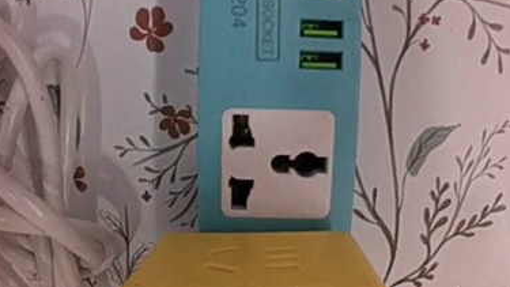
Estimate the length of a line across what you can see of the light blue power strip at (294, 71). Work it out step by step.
Actual size ≈ 4.8 cm
Edges: (200, 70), (359, 73)
Apparent size = sqrt((359 - 200)^2 + (73 - 70)^2) = 159 px
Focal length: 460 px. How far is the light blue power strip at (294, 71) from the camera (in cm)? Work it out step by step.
Depth = focal length * actual size / apparent size = 460 * 4.8 / 159 = 13.9 cm
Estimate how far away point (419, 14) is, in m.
0.162
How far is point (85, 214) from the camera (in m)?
0.181
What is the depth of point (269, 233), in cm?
13.4
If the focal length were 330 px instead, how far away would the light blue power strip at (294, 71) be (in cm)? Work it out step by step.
Depth = focal length * actual size / apparent size = 330 * 4.8 / 159 = 10.0 cm
